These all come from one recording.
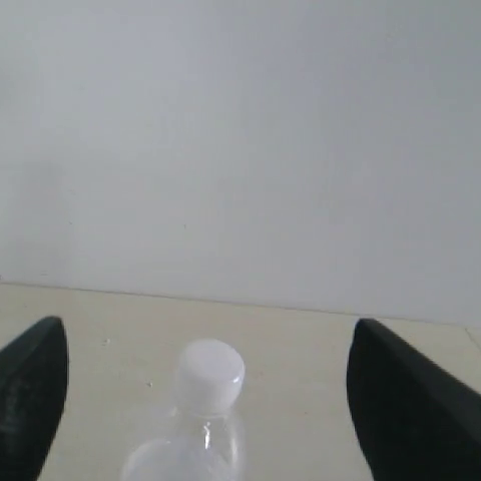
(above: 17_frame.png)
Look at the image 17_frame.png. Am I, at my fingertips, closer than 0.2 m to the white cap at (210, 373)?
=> Yes
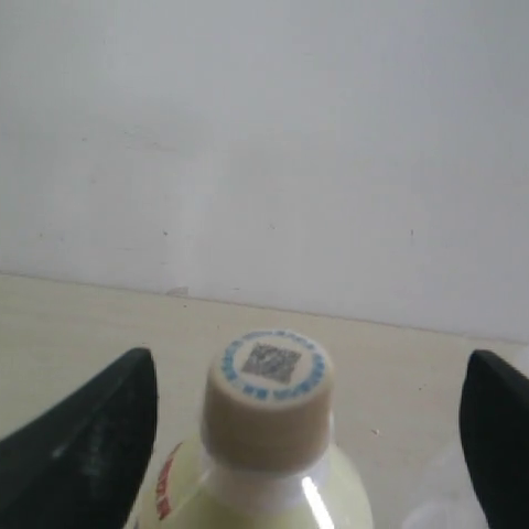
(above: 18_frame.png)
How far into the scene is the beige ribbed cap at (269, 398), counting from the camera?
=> Approx. 0.117 m
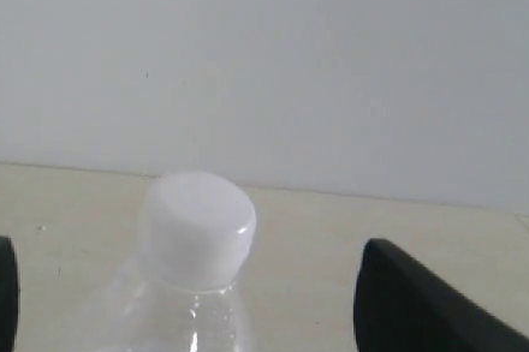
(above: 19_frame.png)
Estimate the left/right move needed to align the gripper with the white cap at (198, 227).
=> Right: 0.002 m
